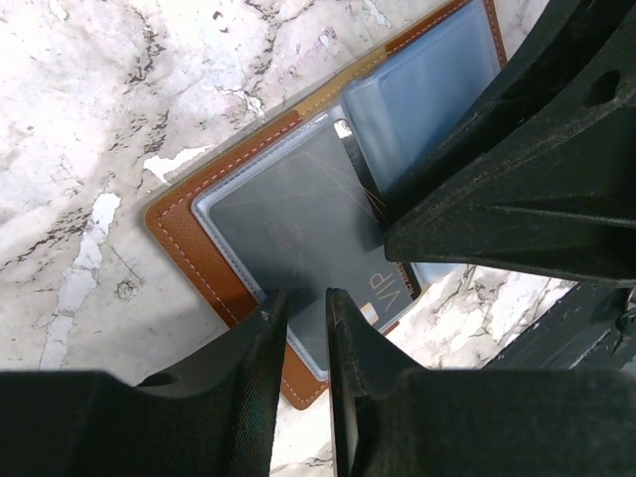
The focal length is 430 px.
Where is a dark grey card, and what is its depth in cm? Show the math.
Pixel: (295, 223)
Edge pixels: (265, 292), (375, 219)
Span in pixels = √((375 - 265)² + (292 - 219)²) = 132 px
Real span ≈ 5.0 cm
Depth = focal length · real span / span in pixels = 430 · 5.0 / 132 = 16.3 cm
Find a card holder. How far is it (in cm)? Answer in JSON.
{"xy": [383, 77], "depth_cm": 14.7}
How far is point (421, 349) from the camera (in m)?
0.215
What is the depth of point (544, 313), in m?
0.276
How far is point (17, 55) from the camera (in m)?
0.101
